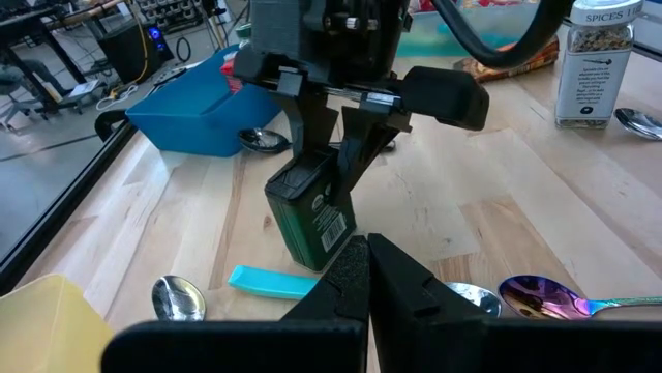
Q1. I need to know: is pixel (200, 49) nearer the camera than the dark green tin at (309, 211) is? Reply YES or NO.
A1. NO

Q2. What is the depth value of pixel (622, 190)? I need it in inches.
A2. 9.9 in

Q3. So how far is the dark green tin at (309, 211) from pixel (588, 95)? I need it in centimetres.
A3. 27.3 cm

